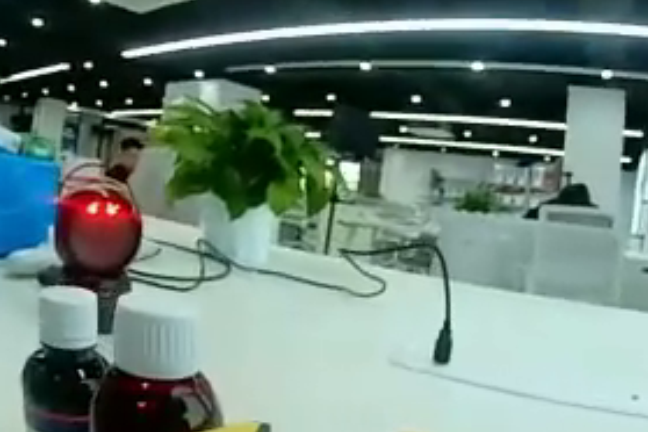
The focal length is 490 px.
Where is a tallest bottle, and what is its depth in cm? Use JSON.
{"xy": [154, 400], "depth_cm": 13.7}
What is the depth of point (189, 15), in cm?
444.9
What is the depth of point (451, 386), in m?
0.413
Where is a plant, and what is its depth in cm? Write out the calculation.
Pixel: (242, 156)
Opposite edges: (176, 157), (325, 163)
Size in pixels = √((325 − 176)² + (163 − 157)²) = 149 px
True size ≈ 27.5 cm
Depth = focal length × true size ÷ size in pixels = 490 × 27.5 ÷ 149 = 90.4 cm
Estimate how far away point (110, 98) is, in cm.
516.7
